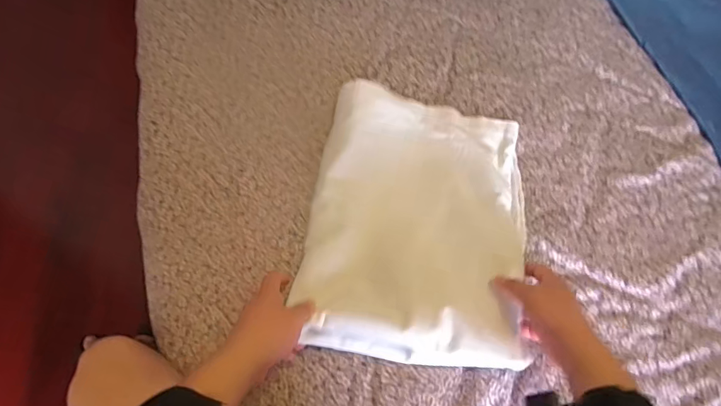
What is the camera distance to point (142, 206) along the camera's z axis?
25.37 inches

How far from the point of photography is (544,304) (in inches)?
18.14

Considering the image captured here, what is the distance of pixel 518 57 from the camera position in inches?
29.16

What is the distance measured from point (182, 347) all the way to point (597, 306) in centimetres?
51.3

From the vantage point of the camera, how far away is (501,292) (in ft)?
1.693

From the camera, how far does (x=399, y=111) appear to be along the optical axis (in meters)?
0.654

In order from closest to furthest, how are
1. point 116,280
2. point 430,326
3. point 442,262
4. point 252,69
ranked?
point 430,326 < point 442,262 < point 252,69 < point 116,280

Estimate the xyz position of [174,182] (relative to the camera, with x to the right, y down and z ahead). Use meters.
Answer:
(-0.254, -0.028, 0.623)

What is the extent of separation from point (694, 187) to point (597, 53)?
0.872 feet

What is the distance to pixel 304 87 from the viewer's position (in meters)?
0.689

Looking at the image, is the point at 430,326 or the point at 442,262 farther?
the point at 442,262

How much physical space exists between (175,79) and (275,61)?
15.1 centimetres

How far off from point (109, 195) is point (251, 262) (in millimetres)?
607

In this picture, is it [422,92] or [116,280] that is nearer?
[422,92]

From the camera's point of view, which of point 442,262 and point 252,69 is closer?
point 442,262

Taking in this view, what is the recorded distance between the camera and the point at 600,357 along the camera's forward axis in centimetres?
41.0

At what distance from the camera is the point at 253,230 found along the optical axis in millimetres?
587

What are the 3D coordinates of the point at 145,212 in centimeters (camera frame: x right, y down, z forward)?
(-30.0, 1.4, 63.7)

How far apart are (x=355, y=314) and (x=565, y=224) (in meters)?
0.319

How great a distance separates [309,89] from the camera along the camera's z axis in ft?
2.257

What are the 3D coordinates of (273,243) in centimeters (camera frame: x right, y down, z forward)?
(-11.0, 5.2, 58.2)

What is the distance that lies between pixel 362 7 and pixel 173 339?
0.587m

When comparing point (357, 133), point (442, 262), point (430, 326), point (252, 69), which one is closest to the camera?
point (430, 326)
